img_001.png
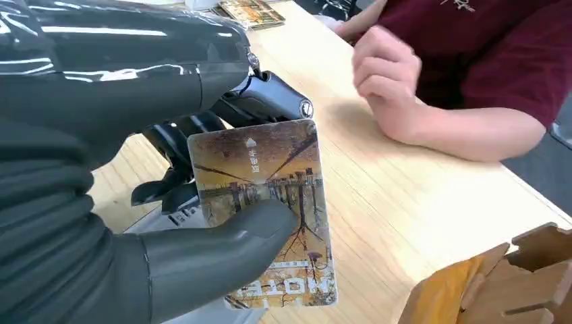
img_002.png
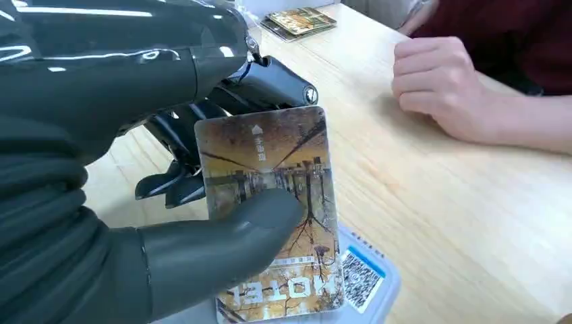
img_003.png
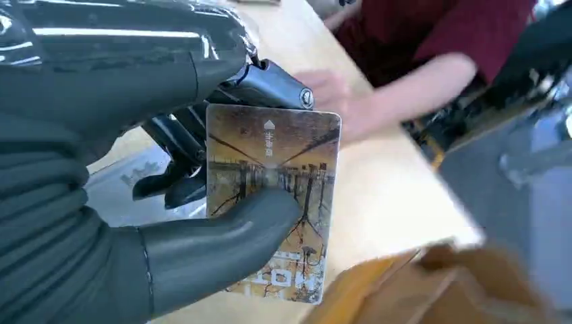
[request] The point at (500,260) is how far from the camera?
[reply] I'd say 16.2 cm.
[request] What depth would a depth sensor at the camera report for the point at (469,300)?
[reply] About 15.7 cm.
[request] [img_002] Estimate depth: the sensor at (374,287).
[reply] About 13.8 cm.
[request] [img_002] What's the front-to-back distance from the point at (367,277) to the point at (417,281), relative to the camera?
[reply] The point at (417,281) sits 3.6 cm further back.
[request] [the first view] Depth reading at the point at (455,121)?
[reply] Maybe 30.9 cm.
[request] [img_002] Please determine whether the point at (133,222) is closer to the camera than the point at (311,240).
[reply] No.
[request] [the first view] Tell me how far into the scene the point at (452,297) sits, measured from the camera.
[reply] It's about 16.6 cm away.
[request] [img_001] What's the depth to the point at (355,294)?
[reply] It's about 21.2 cm away.
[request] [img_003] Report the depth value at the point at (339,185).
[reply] The point at (339,185) sits about 31.6 cm away.
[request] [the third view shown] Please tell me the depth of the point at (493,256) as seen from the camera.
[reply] The depth is 16.4 cm.
